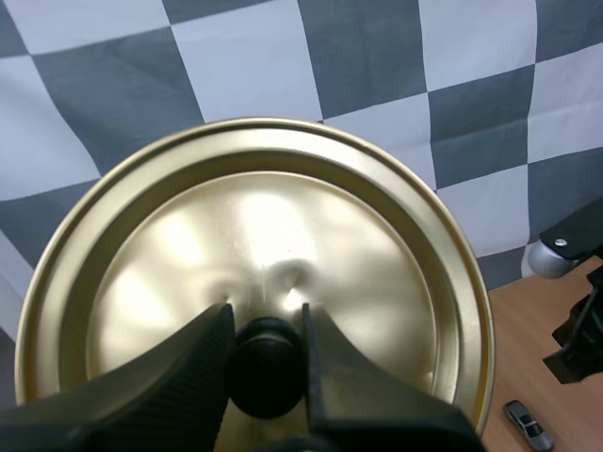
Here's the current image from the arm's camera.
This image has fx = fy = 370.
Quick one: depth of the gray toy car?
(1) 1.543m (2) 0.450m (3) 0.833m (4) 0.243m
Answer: (2)
